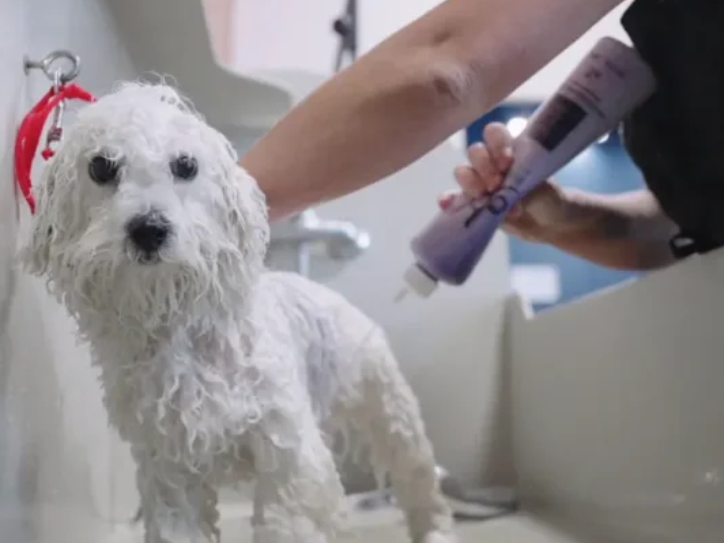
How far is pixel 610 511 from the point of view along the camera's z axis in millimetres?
826

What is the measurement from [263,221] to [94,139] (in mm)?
119

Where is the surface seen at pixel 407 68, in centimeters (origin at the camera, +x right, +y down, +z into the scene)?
(3, -12, 51)

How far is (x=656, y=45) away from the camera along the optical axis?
0.67 metres

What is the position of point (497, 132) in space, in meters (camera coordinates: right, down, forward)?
(0.13, -0.13, 0.79)

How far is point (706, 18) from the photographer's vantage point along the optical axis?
62 centimetres

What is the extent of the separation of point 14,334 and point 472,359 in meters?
0.78

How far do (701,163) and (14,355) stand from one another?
558 millimetres

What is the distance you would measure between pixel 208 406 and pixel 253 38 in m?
1.01

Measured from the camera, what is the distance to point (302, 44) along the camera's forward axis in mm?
1392

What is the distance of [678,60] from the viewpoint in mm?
669

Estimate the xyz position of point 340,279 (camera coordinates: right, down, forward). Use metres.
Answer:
(-0.03, 0.01, 1.27)

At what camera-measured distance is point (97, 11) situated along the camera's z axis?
2.71 ft

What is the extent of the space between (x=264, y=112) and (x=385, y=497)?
0.54 metres

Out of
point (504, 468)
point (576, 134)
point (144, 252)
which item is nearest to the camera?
point (144, 252)

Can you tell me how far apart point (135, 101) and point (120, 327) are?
0.15m

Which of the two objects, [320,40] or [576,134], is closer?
[576,134]

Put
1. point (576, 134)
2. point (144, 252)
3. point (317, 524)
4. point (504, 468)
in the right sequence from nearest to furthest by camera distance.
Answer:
point (144, 252) → point (317, 524) → point (576, 134) → point (504, 468)

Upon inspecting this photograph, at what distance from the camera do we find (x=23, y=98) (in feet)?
2.05

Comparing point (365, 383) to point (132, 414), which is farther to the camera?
point (365, 383)

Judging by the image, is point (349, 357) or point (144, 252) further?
point (349, 357)

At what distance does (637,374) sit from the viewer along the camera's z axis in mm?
770

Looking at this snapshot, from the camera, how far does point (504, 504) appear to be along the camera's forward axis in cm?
107
